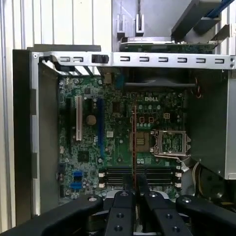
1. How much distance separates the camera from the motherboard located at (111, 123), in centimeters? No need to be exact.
approx. 38 cm
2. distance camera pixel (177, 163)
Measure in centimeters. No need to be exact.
approx. 39 cm
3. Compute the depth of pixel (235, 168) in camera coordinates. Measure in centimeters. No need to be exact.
approx. 24 cm
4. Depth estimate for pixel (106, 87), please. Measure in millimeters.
approx. 380 mm
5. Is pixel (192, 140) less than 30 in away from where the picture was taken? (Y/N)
Y
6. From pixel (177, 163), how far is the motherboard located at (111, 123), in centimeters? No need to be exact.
approx. 15 cm
